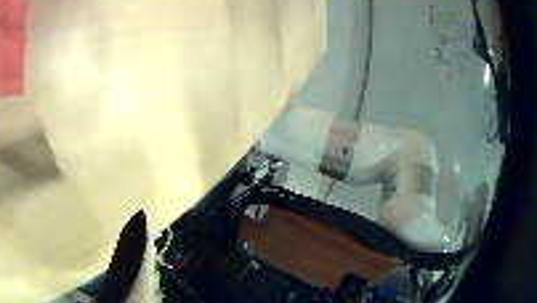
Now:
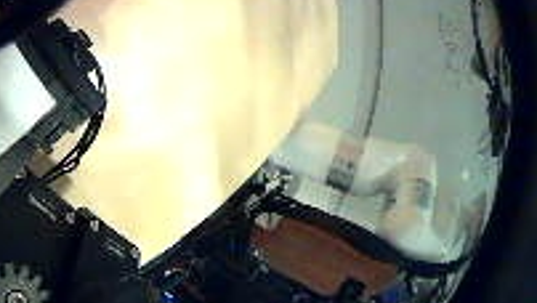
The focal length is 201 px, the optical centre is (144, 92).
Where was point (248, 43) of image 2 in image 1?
[230, 12]
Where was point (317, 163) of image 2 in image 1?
[310, 149]
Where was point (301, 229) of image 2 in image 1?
[294, 222]
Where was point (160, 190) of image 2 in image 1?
[132, 175]
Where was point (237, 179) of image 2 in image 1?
[223, 162]
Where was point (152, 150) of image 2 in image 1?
[119, 127]
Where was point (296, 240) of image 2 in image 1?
[289, 234]
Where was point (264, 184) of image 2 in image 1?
[251, 173]
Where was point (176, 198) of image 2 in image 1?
[153, 185]
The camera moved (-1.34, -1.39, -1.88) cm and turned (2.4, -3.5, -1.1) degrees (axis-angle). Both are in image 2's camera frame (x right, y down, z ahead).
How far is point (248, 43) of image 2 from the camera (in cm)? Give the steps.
In image 1: (230, 12)
Lens distortion: too large to triangulate
Depth by eye: about 16.5 cm
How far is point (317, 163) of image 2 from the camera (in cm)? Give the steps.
In image 1: (310, 149)
Lens distortion: too large to triangulate
Depth by eye: about 24.0 cm
